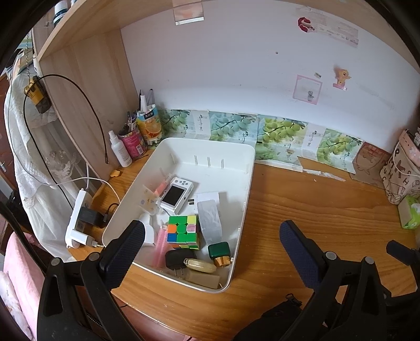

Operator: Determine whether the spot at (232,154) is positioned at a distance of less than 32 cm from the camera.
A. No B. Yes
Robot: A. No
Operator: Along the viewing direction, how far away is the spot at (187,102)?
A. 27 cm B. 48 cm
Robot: B. 48 cm
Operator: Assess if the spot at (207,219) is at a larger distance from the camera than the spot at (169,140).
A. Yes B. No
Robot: B. No
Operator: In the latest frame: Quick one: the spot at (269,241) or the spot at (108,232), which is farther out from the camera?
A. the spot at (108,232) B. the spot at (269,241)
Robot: B. the spot at (269,241)
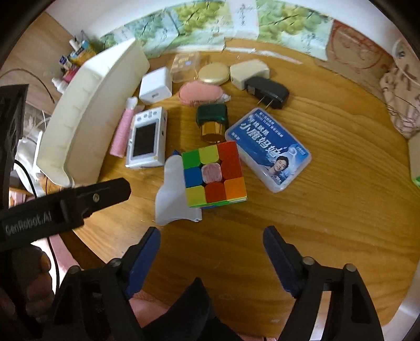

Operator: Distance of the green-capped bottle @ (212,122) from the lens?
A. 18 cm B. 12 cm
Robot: A. 18 cm
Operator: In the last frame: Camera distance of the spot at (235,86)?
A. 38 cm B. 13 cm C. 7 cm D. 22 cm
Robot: D. 22 cm
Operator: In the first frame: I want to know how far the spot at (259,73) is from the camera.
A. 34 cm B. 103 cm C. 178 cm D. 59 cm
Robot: A. 34 cm
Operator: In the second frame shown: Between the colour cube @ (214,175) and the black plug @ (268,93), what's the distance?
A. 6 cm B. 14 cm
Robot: B. 14 cm
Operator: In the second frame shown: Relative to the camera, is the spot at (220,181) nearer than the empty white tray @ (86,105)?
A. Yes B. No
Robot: A. Yes
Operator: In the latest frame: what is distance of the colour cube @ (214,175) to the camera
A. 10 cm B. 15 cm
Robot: B. 15 cm
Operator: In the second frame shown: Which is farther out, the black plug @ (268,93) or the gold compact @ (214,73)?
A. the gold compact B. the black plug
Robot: A. the gold compact
